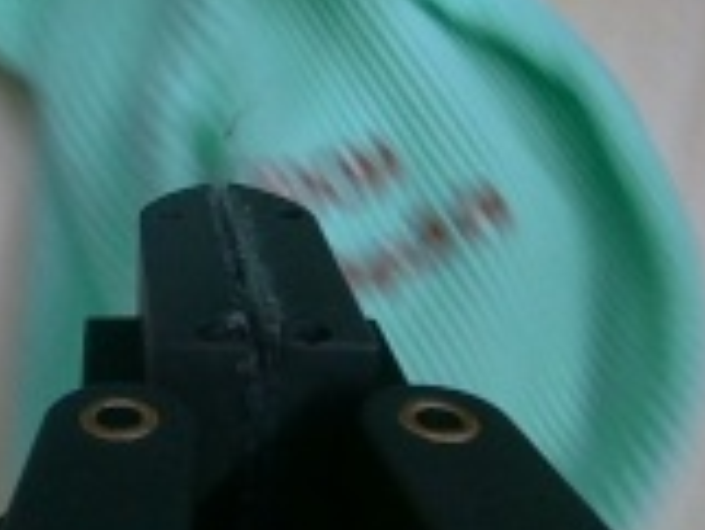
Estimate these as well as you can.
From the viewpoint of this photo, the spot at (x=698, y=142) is 20.4 cm away.
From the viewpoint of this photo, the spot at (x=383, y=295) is 17.1 cm away.
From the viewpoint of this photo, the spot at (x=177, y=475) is 6.4 cm away.
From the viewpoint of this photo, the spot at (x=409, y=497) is 6.5 cm away.
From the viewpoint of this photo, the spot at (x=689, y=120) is 20.5 cm away.
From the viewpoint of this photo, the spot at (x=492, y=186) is 18.5 cm away.
